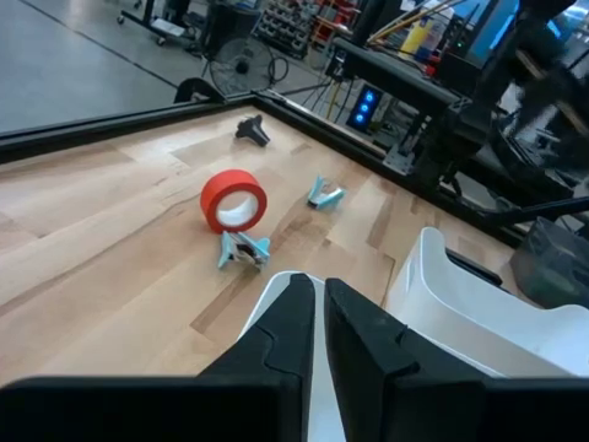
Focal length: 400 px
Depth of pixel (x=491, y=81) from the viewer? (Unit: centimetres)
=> 61.8
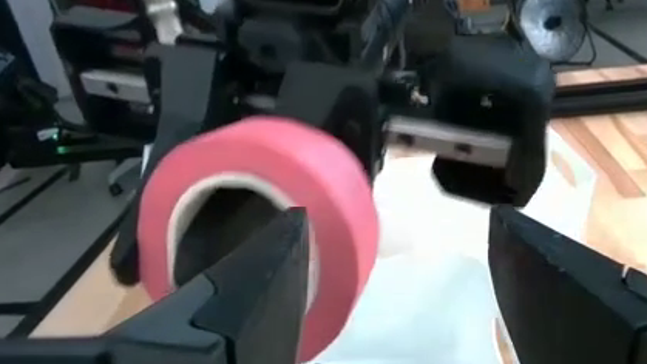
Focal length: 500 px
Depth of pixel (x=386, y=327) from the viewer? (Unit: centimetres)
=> 35.5
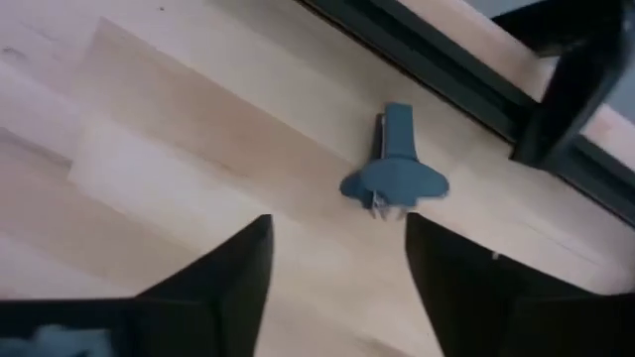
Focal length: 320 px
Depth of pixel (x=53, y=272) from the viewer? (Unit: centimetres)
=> 18.5
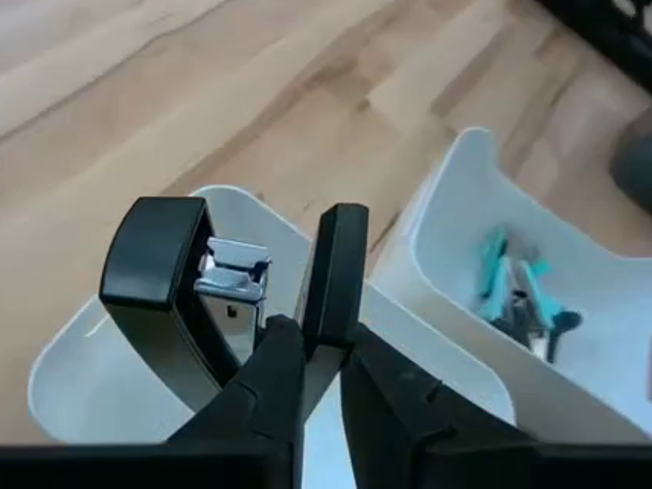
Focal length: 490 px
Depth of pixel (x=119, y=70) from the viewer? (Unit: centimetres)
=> 37.3
